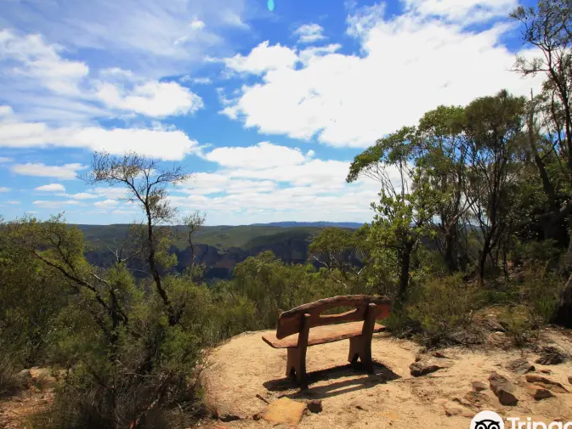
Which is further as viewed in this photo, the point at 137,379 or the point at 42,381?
the point at 42,381

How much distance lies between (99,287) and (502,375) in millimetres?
6055

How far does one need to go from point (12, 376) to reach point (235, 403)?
298 centimetres

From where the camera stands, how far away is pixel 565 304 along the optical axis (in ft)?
20.7

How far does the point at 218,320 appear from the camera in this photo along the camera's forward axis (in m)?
8.46

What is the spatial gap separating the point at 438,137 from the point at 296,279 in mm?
8290

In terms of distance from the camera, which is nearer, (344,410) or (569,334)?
(344,410)

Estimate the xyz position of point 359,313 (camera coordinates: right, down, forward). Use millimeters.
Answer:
(1112, 1506, 5553)

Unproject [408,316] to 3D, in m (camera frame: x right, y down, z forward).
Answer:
(2.34, 1.95, 6.99)

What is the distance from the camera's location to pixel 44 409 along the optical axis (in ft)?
11.7

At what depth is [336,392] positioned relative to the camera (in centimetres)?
470

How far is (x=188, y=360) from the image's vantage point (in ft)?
13.4

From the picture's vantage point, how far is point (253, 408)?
4.29 meters

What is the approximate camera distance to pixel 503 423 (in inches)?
137

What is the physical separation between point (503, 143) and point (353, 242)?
7589 millimetres

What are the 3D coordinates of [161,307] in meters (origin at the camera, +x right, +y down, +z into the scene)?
(-2.06, 1.54, 5.92)

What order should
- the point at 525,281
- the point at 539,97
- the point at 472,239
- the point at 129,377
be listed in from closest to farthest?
the point at 129,377 → the point at 525,281 → the point at 539,97 → the point at 472,239

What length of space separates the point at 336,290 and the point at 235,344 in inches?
138

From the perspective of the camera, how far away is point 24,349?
20.8 feet

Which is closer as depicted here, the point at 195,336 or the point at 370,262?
the point at 195,336

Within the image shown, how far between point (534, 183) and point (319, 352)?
12516 mm

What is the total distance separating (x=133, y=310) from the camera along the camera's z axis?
5.69 m

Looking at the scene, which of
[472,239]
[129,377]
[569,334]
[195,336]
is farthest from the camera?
[472,239]
